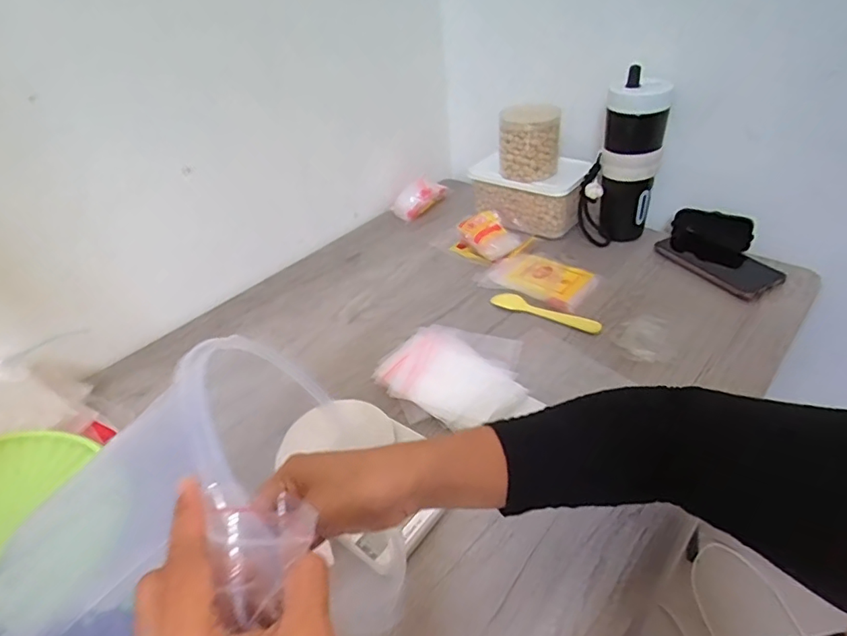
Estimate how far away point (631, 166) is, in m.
0.757
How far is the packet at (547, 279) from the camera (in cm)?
78.4
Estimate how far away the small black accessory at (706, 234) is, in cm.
80.9
